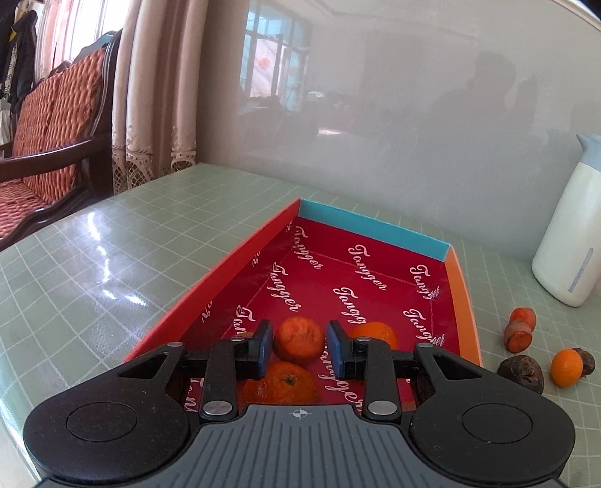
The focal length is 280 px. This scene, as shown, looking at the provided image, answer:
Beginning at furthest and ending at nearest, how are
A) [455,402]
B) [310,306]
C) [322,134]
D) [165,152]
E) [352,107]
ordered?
[165,152]
[322,134]
[352,107]
[310,306]
[455,402]

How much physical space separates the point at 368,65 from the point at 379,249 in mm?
350

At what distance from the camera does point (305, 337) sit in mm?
137

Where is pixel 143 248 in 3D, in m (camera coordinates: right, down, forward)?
(-0.170, -0.012, 0.271)

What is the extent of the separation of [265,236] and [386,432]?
19.2 cm

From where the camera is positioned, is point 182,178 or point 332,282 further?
point 182,178

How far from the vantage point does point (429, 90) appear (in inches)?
14.69

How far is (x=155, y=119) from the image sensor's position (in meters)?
0.506

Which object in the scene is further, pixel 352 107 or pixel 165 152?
pixel 165 152

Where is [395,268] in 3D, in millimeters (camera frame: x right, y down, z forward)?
(100, 10, 285)

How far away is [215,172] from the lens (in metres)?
0.524

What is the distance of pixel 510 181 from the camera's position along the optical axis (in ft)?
1.219

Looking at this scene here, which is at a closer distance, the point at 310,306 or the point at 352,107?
the point at 310,306

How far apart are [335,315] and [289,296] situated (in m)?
0.044

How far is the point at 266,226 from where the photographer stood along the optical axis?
0.740 feet

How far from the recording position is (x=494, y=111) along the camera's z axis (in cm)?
33.6

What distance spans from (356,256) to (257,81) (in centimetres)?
43.7

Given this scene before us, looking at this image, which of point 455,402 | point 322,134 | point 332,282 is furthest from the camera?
point 322,134

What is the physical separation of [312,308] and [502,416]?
0.191 m

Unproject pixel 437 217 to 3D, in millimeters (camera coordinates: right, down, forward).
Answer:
(249, -76, 461)

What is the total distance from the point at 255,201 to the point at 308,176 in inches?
6.55

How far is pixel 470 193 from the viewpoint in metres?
0.416

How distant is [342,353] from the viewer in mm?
104
